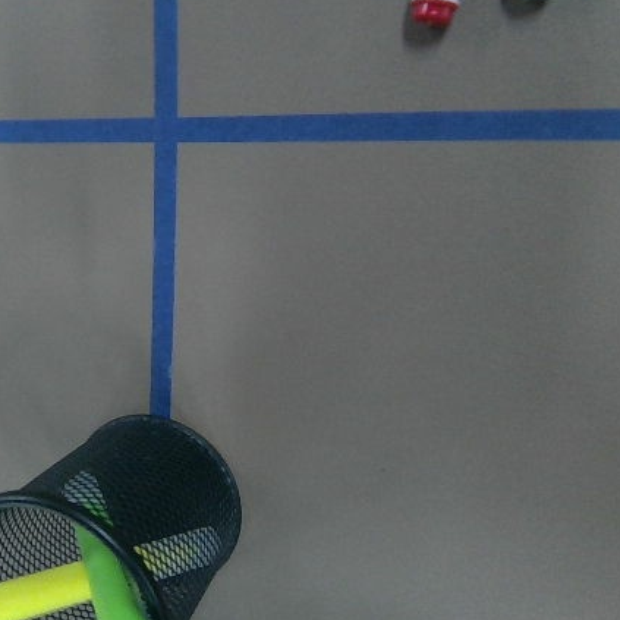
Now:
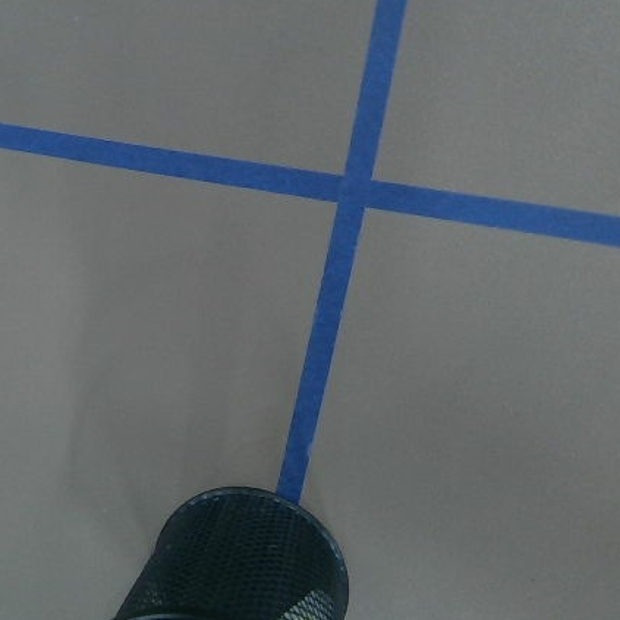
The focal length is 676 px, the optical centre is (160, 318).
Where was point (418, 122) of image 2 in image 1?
[206, 59]
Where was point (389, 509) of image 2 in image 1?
[245, 416]
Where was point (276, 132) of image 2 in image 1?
[95, 90]
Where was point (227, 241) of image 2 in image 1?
[74, 192]
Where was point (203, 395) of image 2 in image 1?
[77, 333]
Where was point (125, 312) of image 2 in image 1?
[5, 269]
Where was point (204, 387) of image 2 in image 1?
[77, 326]
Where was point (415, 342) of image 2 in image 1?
[239, 257]
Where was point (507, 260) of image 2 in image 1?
[301, 169]
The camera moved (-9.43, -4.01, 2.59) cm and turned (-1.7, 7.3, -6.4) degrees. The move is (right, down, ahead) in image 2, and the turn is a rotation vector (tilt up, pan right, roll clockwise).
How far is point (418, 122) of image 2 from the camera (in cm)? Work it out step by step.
In image 1: (206, 59)
Lens distortion: small
With the camera's turn undone = (206, 59) rotated by (1.7, -7.3, 6.4) degrees = (150, 39)
Disparity in x = 150 - 418 = -268 px
Pixels from centre = 150 - 160 = -10 px
Depth = (focal length × move right - pixels from centre × move ahead) / disparity = (676 × (-9.43) - (-10) × 2.59) / (-268) = (-6374.68 - (-25.9)) / (-268) = -6348.78 / (-268) = 23.7 cm
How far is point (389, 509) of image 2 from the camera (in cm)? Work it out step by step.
In image 1: (245, 416)
Lens distortion: small
With the camera's turn undone = (245, 416) rotated by (1.7, -7.3, 6.4) degrees = (148, 399)
Disparity in x = 148 - 389 = -241 px
Pixels from centre = 148 - 160 = -12 px
Depth = (focal length × move right - pixels from centre × move ahead) / disparity = (676 × (-9.43) - (-12) × 2.59) / (-241) = (-6374.68 - (-31.08)) / (-241) = -6343.6 / (-241) = 26.3 cm
